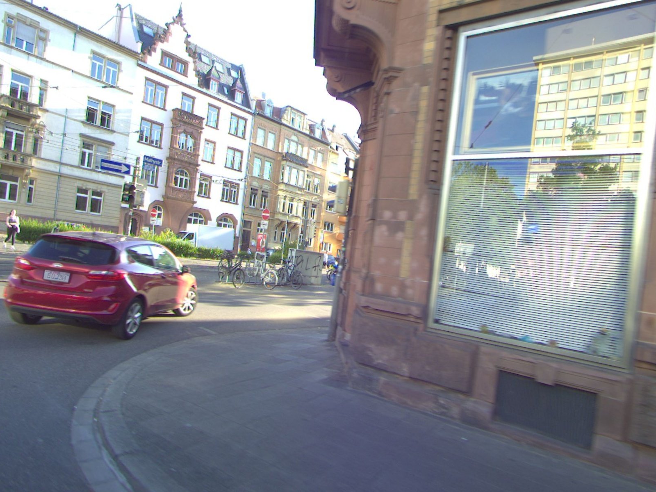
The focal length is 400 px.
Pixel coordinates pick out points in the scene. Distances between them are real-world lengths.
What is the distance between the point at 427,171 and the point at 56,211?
39348 millimetres

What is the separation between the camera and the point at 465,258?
172 inches

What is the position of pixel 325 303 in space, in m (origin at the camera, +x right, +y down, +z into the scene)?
(-0.08, 1.96, 14.32)

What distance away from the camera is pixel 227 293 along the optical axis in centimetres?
1341

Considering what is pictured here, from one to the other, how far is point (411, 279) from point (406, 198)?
33.6 inches

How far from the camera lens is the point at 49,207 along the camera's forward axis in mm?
34551

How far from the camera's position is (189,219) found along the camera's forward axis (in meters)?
48.7

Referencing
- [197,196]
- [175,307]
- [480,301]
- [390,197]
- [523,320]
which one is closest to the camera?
[523,320]

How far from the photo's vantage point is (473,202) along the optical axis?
437cm

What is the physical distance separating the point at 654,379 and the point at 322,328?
23.8 feet

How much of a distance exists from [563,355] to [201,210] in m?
45.1

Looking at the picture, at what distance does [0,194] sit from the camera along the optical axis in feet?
120

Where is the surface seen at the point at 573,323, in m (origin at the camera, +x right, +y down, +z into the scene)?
(2.34, 0.71, 3.84)

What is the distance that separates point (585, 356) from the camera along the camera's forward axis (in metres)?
3.51

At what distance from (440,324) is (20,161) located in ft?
128

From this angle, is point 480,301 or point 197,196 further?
point 197,196

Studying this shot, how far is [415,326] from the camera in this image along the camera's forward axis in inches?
166

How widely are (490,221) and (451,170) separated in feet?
2.18

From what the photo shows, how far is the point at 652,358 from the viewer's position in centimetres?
310

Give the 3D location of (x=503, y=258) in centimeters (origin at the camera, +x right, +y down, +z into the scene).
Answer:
(181, 13, 416)

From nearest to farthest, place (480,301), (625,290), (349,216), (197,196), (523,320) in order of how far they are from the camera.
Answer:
(625,290), (523,320), (480,301), (349,216), (197,196)

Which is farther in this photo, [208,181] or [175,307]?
[208,181]

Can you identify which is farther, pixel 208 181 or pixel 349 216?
pixel 208 181
